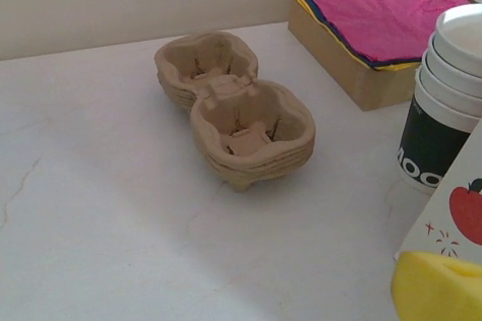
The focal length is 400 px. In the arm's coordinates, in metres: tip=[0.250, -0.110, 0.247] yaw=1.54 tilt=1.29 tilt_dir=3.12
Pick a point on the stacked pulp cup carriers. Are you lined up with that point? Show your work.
Stacked pulp cup carriers: at (235, 107)
Where the gripper would land if it went straight down: below the image
Gap right in the image ~ 0.040 m
Gap up in the image ~ 0.270 m
Image right, in the arm's axes = (cos(yaw), sin(yaw)) = (cos(1.54), sin(1.54)) = (0.031, 1.000)
Image up, in the arm's axes = (-sin(yaw), cos(yaw)) = (-1.000, 0.031)
Move = gap right * image right + gap up * image up = 0.040 * (0.031, 1.000) + 0.270 * (-1.000, 0.031) = (-0.269, 0.048) m
New position = tip + move = (0.250, -0.110) + (-0.269, 0.048) = (-0.019, -0.062) m
Length of the move = sqrt((-0.269)**2 + 0.048**2) = 0.273 m
Lined up (within 0.02 m)? 0.273 >= 0.02, so no
